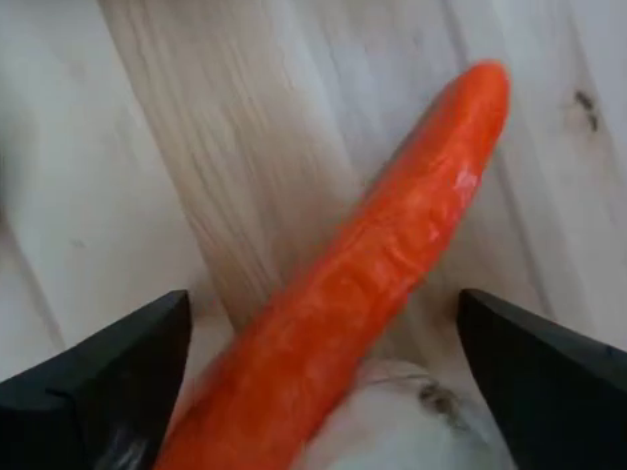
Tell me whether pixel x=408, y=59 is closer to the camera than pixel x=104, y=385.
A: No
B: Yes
A

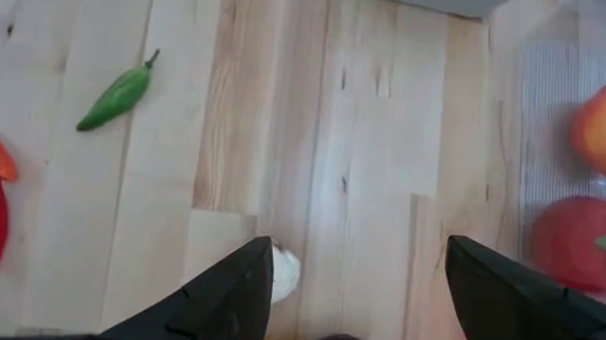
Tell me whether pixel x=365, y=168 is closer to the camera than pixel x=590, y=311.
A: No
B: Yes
A

